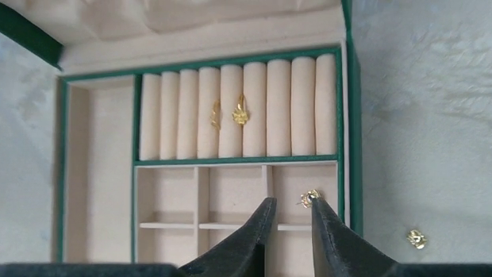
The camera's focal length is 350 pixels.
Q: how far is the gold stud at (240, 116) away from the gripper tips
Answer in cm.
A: Roughly 9.4 centimeters
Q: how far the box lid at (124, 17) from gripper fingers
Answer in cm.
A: Roughly 17.6 centimeters
